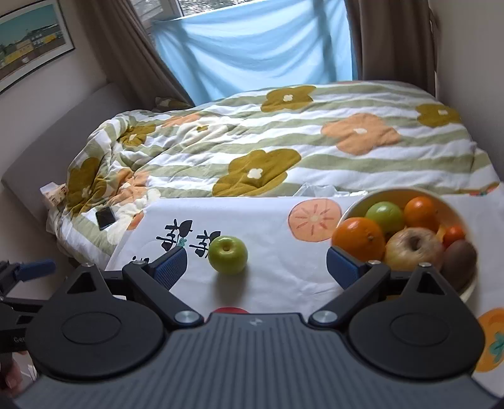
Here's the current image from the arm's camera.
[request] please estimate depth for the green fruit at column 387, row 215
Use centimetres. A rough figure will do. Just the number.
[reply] 25
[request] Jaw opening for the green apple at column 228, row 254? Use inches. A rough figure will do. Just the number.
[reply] 2
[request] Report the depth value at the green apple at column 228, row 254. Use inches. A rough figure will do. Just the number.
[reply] 11
